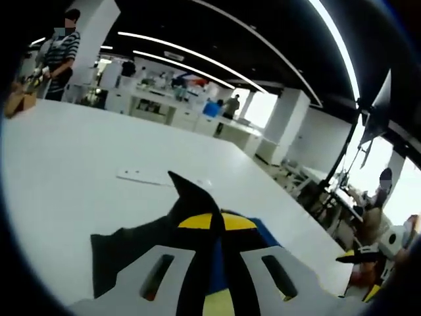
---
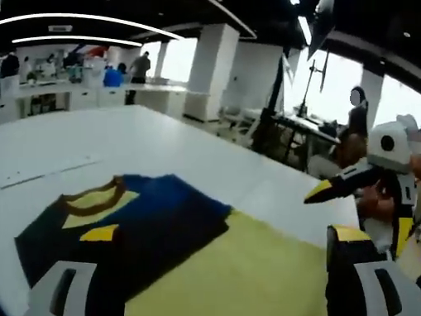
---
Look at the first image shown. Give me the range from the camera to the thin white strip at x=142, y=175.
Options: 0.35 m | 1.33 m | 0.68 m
0.35 m
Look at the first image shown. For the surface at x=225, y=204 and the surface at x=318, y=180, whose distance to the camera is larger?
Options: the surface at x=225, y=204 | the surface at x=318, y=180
the surface at x=318, y=180
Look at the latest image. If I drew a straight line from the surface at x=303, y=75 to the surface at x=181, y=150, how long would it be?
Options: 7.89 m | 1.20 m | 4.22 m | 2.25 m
4.22 m
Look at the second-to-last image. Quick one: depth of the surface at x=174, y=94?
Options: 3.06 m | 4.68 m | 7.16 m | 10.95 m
4.68 m
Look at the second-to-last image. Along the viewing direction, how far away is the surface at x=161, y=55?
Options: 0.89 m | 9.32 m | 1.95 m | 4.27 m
4.27 m
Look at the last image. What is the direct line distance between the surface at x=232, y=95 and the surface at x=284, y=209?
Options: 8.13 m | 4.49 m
4.49 m
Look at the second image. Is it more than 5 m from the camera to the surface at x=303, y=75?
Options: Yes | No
No
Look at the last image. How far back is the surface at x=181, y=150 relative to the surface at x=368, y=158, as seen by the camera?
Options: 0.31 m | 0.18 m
0.31 m
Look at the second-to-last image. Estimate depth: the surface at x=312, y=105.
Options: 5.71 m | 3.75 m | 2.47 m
3.75 m
